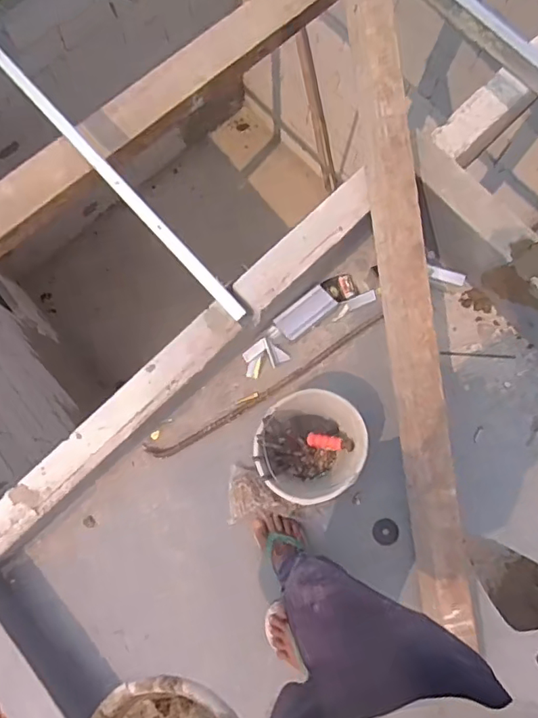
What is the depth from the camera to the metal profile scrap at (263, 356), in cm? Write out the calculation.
Opposite edges: (245, 376), (287, 353)
True span across the line of sight ~ 12.1 cm
Apparent span = sqrt((287 - 245)**2 + (376 - 353)**2) = 48 px
Focal length ~ 540 px
Distance = focal length * true span / apparent span = 540 * 12.1 / 48 = 136.1 cm
